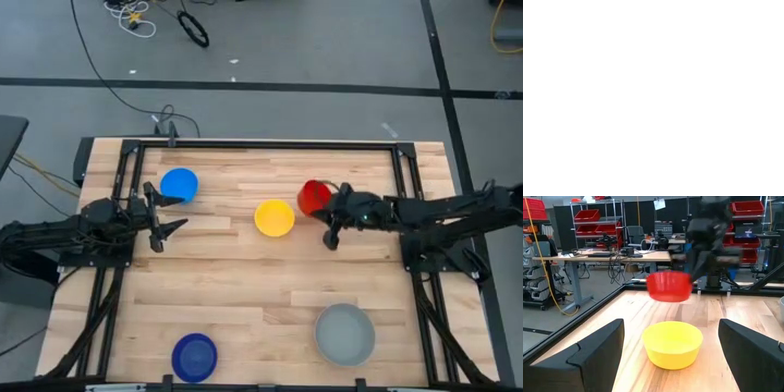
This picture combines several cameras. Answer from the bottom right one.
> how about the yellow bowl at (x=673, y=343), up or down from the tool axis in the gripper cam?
down
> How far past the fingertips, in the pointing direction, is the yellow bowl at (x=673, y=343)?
25.2cm
